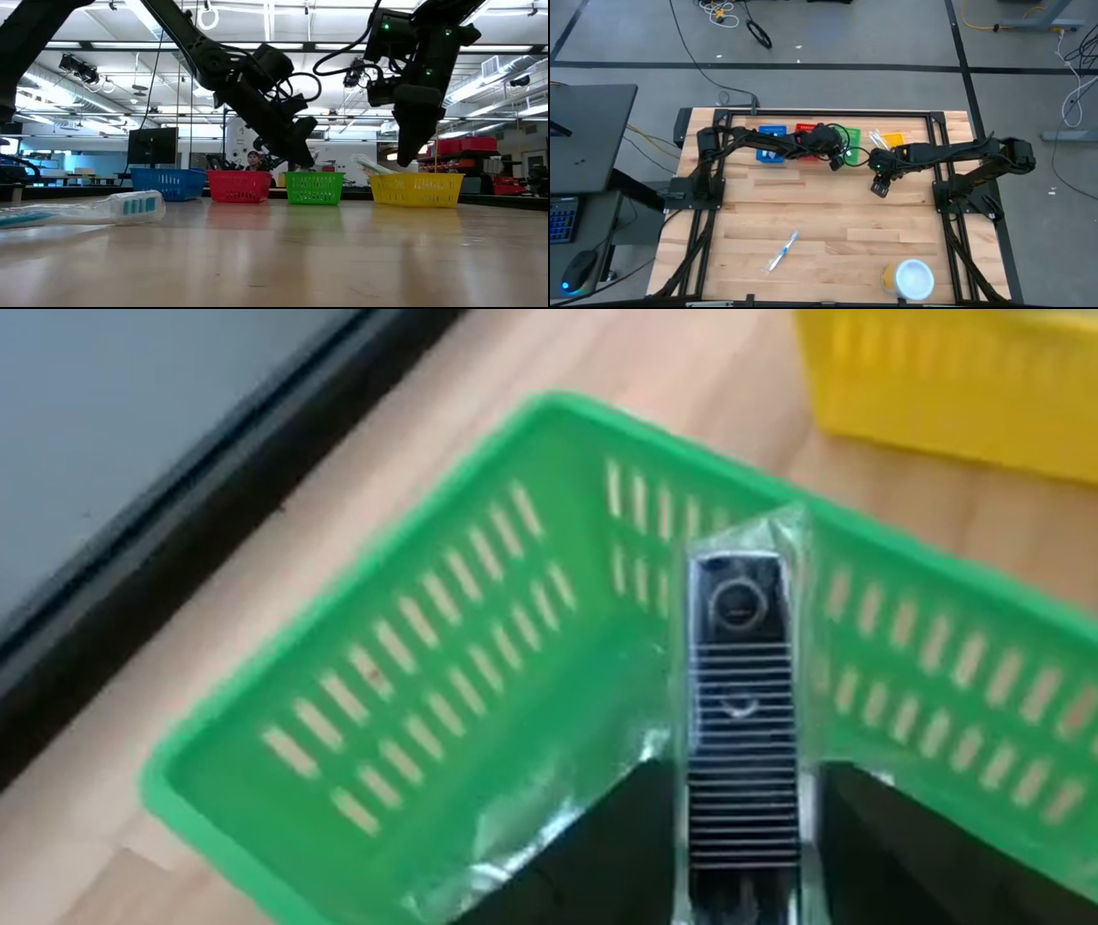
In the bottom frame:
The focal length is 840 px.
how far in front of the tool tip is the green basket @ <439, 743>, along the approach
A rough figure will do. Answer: 7 centimetres.
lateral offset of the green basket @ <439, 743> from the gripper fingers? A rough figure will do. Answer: 6 centimetres to the left.
